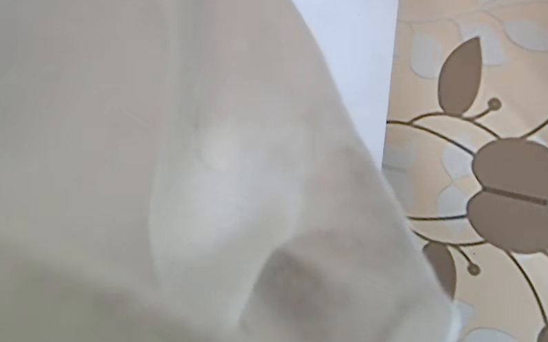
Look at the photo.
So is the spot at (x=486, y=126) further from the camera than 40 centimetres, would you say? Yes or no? Yes.
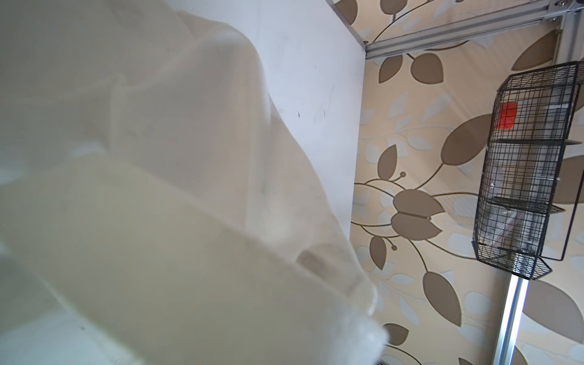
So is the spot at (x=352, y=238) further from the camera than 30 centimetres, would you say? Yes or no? Yes.
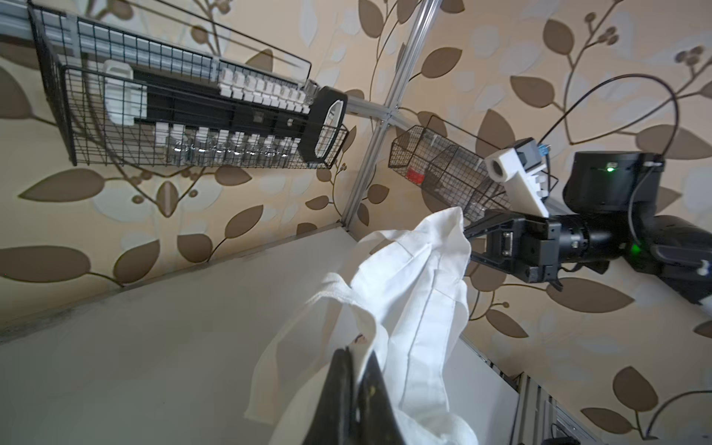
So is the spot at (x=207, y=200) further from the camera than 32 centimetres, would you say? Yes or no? Yes.
